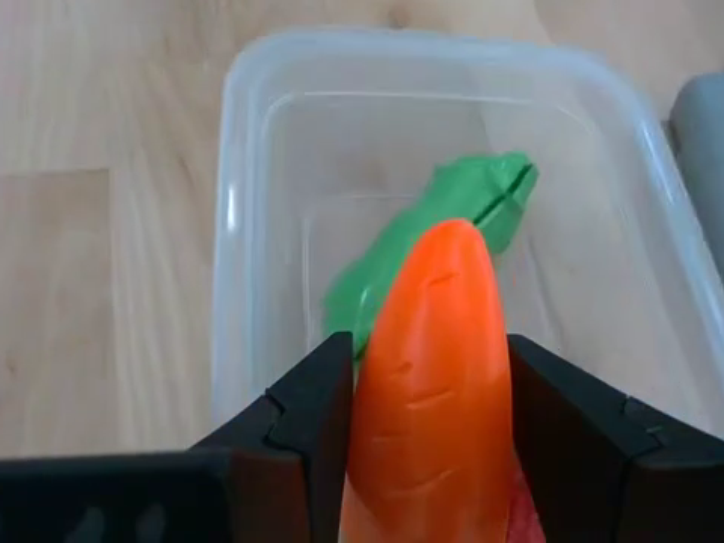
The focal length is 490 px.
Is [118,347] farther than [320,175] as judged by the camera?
No

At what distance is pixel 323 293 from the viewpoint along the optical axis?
0.158m

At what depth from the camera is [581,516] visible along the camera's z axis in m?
0.070

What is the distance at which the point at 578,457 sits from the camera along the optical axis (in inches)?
2.75

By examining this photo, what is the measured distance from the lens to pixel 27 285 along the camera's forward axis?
0.482ft

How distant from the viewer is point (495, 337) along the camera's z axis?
9.1cm

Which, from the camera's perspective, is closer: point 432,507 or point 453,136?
point 432,507

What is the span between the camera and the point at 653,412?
67 mm

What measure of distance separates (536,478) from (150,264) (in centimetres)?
12.4

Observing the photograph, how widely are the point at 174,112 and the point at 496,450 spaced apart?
0.505 ft

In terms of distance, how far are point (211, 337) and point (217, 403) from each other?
0.020m

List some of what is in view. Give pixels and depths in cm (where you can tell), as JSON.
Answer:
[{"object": "green pod", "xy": [411, 233]}, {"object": "orange carrot", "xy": [427, 362], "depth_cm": 8.9}]

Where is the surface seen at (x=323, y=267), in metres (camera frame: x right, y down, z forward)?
(-0.012, -0.001, 0.161)

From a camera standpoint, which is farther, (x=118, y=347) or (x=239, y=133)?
(x=239, y=133)

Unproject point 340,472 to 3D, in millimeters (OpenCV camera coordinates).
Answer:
(-4, 33, 80)

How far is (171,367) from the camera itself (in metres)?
0.143

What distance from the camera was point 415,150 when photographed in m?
0.182

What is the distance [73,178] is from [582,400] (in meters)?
0.162
